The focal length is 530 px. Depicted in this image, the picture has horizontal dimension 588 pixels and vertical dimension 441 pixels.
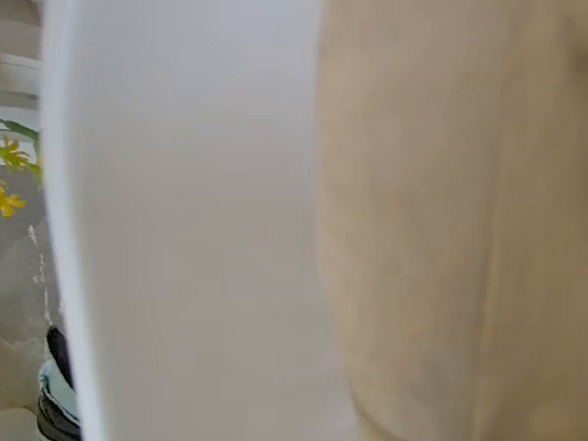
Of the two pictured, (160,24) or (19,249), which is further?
(19,249)

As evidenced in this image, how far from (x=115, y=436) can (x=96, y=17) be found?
0.188 ft

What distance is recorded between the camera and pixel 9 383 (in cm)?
49.7

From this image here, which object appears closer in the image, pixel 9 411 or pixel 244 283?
pixel 244 283

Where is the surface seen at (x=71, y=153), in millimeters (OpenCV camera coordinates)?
(-28, -7, 92)

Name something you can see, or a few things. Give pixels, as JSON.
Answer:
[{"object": "beige umbrella", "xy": [521, 172]}]

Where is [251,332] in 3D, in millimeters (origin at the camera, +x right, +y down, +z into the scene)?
(-8, 20, 111)

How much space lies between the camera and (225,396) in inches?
4.25

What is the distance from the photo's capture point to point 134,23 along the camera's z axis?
87 millimetres

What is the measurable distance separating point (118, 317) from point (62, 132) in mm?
26

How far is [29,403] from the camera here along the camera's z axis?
1.570 feet

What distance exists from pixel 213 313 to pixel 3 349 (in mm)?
440

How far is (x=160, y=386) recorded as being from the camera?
0.101 meters

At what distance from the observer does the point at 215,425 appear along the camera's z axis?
0.107 metres

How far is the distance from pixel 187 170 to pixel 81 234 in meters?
0.018

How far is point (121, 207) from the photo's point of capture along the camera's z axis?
0.316 feet

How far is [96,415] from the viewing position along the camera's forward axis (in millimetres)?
97
